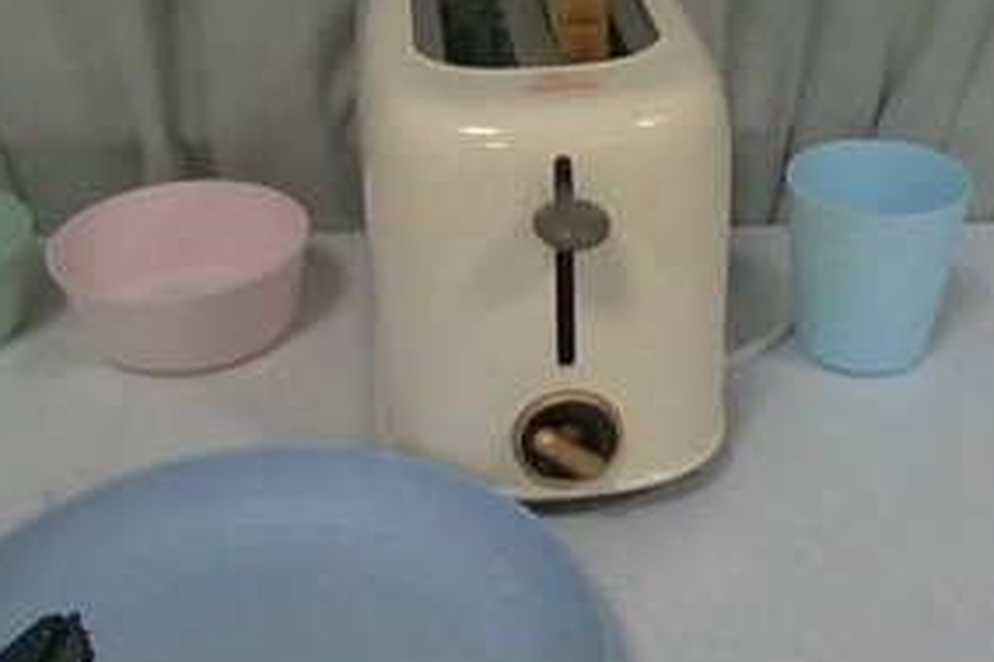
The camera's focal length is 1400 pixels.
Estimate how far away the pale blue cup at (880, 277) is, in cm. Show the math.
Real size ≈ 10.2 cm
Edges: (880, 141), (880, 373)
Apparent size = 373 − 141 = 232 px
Distance = focal length × real size / apparent size = 1400 × 10.2 / 232 = 61.6 cm
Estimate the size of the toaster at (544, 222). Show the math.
Real size ≈ 18.7 cm
Edges: (544, 8), (544, 499)
Apparent size = 499 − 8 = 491 px
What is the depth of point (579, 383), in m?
0.49
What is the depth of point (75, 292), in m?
0.59
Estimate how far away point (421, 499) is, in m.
0.51
